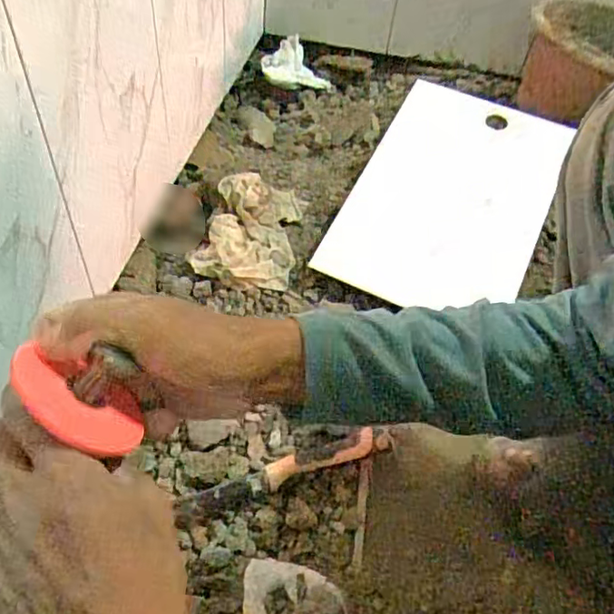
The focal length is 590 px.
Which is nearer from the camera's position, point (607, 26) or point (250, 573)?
point (250, 573)

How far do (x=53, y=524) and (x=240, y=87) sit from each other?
1051 millimetres

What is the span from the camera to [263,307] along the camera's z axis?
76.4 cm

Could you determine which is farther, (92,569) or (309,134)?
(309,134)

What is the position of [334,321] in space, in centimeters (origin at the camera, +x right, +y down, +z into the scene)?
(1.6, 0.8, 34.6)

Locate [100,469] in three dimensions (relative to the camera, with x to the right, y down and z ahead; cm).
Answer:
(-10.1, 7.9, 28.0)

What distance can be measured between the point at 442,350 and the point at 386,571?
331mm

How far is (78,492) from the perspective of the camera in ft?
0.873

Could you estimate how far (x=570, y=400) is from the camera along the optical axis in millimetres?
370

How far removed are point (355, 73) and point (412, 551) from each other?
36.12 inches

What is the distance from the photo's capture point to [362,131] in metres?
1.011

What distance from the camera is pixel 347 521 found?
0.614 m

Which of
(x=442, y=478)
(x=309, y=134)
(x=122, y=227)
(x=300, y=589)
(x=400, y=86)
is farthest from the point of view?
(x=400, y=86)

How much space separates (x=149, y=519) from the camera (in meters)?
0.283

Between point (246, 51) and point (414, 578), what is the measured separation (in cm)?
107.6

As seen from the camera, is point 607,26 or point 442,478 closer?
point 442,478

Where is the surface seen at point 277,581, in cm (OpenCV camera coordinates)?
(-2.7, 25.2, 54.3)

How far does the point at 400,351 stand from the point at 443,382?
0.035 m

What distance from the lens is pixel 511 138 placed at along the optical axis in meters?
0.922

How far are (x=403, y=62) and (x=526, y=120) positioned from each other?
0.358 metres

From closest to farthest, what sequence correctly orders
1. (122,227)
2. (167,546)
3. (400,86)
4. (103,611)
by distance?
(103,611)
(167,546)
(122,227)
(400,86)

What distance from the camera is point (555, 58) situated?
41.94 inches

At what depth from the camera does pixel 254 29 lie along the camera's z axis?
46.56 inches
